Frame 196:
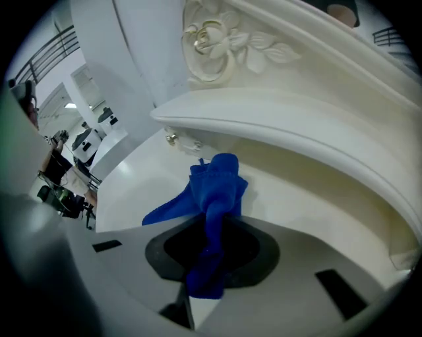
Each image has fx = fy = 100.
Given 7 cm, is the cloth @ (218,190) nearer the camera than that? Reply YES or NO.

NO.

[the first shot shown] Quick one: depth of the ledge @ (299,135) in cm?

5.6 cm.

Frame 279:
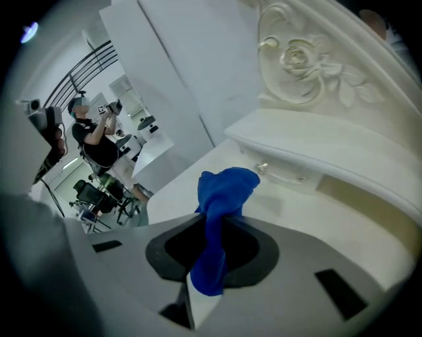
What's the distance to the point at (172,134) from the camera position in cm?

59.8 cm.

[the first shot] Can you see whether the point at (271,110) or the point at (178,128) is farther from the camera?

The point at (178,128).

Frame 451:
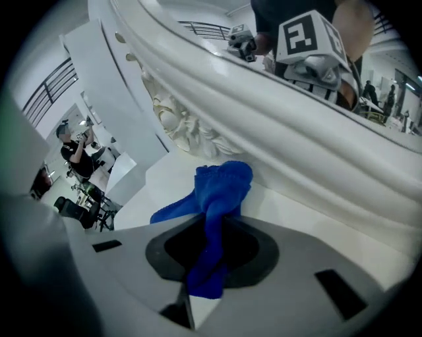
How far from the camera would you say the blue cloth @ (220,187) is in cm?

10.3 cm.

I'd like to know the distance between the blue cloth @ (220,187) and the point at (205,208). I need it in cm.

2.7 cm.

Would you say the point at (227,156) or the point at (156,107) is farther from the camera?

The point at (156,107).

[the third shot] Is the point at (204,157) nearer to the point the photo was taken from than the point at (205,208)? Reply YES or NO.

NO.

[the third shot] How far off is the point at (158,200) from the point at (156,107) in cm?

19.7 cm.

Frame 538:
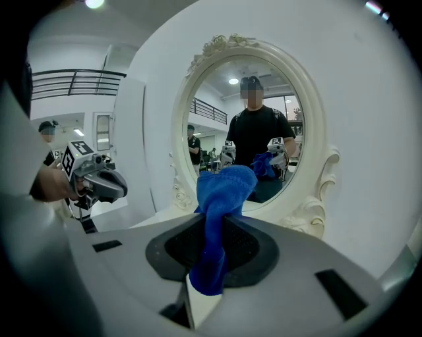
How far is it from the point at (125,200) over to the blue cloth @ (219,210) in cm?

108.4 cm.

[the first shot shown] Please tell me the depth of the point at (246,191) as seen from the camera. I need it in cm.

13.0 cm.

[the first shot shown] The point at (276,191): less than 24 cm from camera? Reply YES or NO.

YES.

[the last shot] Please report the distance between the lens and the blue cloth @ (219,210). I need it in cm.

9.7 cm.

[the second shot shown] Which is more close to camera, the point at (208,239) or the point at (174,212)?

The point at (208,239).

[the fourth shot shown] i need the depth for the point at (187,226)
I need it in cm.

7.4 cm.

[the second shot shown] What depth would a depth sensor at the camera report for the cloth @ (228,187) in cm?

10.0 cm.

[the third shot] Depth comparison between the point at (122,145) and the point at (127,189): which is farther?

The point at (127,189).

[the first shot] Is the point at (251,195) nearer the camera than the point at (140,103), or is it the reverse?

The point at (251,195).

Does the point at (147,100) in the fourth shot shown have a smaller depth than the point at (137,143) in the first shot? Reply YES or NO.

NO.

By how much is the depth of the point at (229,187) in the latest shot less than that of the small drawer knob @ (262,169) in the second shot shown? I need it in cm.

5.8 cm.

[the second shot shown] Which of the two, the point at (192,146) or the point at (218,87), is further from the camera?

The point at (192,146).

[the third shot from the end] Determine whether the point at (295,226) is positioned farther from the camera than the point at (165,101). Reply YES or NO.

NO.

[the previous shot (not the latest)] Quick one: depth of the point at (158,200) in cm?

17.9 cm.

